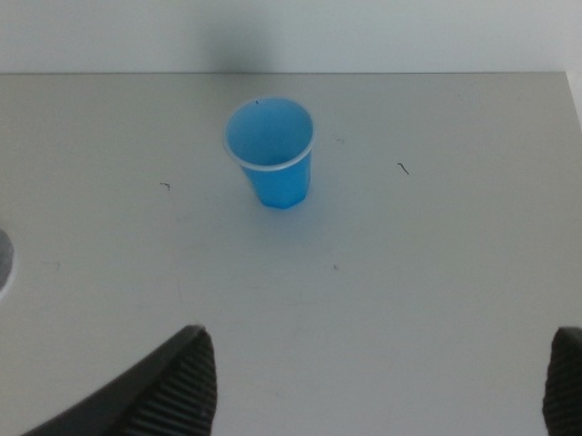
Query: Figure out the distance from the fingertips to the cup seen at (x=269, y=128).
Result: 360 millimetres
